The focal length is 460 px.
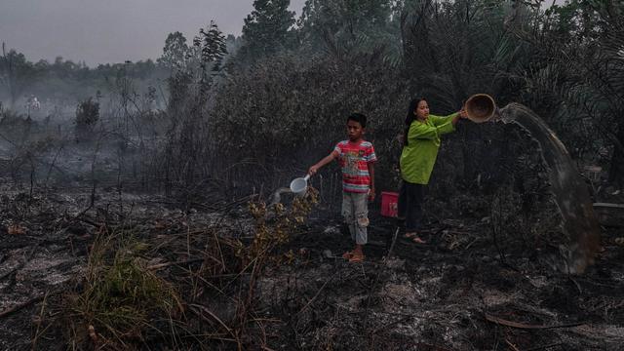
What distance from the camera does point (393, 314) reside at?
126 inches

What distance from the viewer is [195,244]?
4328mm

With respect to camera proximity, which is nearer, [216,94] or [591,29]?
[591,29]

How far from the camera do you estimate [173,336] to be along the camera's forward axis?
264 cm

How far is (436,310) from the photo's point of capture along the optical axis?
3346mm

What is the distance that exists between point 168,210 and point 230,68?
7545mm

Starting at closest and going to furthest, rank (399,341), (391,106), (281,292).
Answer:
(399,341), (281,292), (391,106)

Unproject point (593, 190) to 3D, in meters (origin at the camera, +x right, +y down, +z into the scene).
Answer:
(3.46, 0.19, 5.65)

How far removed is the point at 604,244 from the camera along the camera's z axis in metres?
4.78

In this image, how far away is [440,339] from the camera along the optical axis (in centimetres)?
293

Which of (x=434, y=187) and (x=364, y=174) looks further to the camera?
(x=434, y=187)

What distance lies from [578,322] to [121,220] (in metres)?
4.36

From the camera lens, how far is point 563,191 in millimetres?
3969

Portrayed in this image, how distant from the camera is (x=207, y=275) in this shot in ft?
10.9

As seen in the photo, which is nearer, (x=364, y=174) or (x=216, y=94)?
(x=364, y=174)

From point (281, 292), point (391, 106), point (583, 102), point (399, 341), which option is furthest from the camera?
point (391, 106)

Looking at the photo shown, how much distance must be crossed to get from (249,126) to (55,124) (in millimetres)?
15312

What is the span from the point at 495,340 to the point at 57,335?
274 centimetres

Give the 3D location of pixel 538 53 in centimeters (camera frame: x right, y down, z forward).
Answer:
(311, -168, 630)

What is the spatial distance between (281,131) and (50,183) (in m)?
4.23

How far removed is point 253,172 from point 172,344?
174 inches

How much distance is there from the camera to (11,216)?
17.6 feet

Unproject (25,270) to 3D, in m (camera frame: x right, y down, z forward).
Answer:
(-2.48, 0.82, 3.98)
